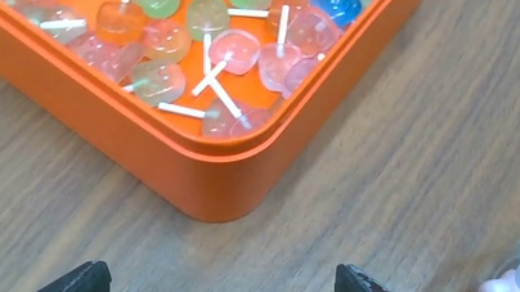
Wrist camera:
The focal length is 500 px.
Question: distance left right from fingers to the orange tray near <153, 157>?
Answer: Left by 23 mm.

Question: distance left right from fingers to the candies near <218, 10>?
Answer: Left by 6 mm.

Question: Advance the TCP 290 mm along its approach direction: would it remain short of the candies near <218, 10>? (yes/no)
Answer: No.

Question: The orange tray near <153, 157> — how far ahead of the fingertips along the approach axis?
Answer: 39 mm.

